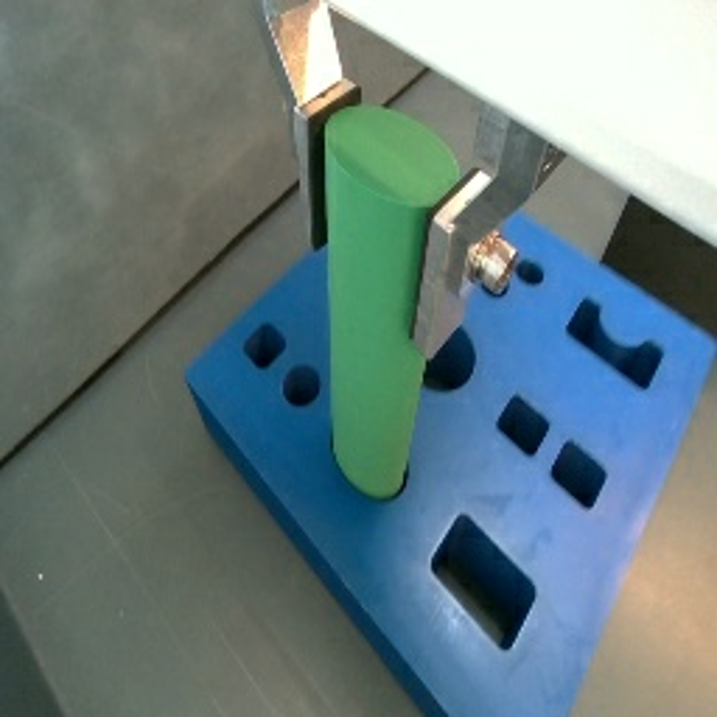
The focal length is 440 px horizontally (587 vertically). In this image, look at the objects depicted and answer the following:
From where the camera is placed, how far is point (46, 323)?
30.3 cm

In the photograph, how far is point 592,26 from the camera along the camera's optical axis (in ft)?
0.214

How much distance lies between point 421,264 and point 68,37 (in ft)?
1.036

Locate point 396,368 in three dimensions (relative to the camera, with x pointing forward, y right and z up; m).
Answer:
(0.161, 0.017, -0.002)

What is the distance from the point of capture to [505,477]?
226 millimetres

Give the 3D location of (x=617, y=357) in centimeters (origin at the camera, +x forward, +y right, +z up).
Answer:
(27.1, 16.7, 0.2)

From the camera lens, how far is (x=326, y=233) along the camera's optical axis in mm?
158

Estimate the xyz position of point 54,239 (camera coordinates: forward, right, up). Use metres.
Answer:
(0.304, -0.207, 0.064)

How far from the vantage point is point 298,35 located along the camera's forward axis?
0.422ft

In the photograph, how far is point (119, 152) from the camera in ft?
1.067

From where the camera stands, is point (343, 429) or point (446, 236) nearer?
point (446, 236)

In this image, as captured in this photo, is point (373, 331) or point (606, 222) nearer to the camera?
point (373, 331)

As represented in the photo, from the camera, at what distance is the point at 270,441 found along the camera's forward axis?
0.783 ft

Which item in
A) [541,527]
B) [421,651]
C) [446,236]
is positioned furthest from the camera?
[541,527]

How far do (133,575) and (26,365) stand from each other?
0.137m

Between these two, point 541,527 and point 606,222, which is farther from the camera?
point 606,222

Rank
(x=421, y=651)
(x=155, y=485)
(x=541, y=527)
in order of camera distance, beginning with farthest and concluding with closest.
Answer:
1. (x=155, y=485)
2. (x=541, y=527)
3. (x=421, y=651)

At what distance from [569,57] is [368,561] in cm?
17.9

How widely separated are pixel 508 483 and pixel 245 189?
286 mm

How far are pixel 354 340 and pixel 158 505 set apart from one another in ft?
0.613

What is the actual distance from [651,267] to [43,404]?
448mm

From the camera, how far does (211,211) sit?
1.208 feet

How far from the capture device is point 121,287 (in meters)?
0.330
